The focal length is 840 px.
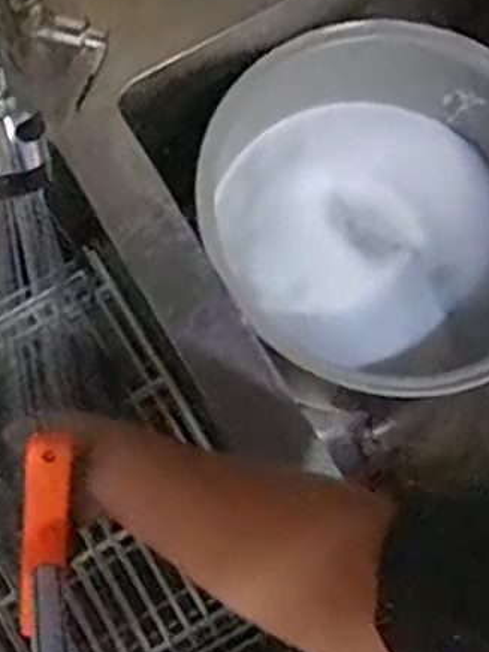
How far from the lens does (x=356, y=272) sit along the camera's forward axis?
873 mm

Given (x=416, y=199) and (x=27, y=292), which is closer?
(x=27, y=292)

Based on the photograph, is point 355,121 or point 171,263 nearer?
point 171,263

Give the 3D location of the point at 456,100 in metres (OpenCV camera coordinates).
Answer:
(0.206, -0.219, 0.863)

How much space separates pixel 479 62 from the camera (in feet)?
2.704

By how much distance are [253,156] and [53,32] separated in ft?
0.837

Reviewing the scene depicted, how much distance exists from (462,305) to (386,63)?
25.2cm

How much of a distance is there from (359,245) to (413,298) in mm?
76

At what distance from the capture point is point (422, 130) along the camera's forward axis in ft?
2.940

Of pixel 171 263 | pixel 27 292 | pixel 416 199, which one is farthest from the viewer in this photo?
pixel 416 199

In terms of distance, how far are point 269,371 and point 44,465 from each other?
0.628 ft

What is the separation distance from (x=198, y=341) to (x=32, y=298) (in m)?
0.232

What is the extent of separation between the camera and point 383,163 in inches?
35.19

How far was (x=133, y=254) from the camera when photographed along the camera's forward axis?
660 mm

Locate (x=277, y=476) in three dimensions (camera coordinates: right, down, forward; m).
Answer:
(0.022, 0.105, 0.582)

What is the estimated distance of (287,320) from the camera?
0.852 m

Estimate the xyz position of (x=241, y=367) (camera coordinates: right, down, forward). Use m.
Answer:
(-0.003, 0.033, 0.652)

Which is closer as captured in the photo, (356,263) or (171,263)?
(171,263)

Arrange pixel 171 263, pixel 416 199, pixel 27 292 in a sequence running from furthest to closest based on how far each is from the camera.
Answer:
pixel 416 199 > pixel 27 292 > pixel 171 263

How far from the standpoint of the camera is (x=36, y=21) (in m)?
0.654

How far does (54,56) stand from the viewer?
67.4cm

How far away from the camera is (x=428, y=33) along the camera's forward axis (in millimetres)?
827

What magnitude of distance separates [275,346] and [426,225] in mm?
259
